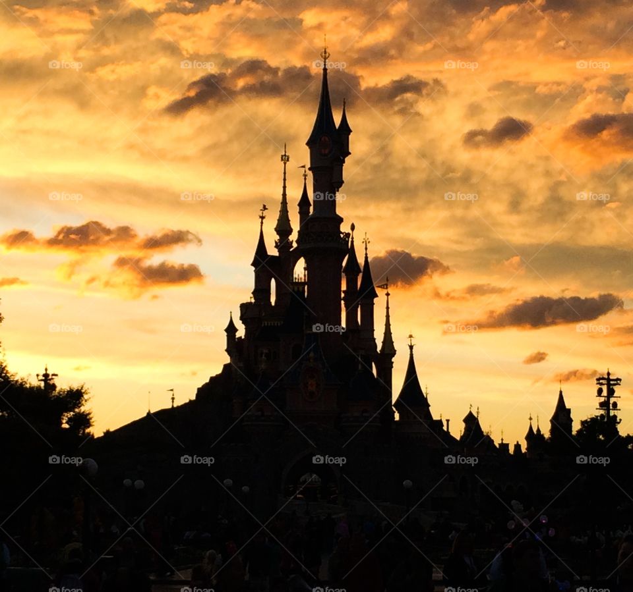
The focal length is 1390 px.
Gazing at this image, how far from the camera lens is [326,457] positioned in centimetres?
7938

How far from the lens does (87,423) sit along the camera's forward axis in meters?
56.4

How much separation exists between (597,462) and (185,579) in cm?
1279

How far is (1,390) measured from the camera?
47562 millimetres

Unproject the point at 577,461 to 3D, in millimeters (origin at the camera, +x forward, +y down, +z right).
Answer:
(60312, 7199, 11298)

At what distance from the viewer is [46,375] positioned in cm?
6669

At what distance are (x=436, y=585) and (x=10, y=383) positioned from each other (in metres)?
21.6

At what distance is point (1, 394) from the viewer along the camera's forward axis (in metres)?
47.3

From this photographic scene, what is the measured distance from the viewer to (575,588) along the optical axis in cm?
2672

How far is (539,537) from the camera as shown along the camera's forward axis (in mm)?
33031

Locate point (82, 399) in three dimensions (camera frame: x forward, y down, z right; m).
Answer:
(56.72, 4.22, -9.55)

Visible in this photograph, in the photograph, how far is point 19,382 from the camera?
5462 cm

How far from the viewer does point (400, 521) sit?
58031mm

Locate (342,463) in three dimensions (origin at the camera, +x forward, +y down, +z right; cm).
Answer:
(7875, 951, 147)
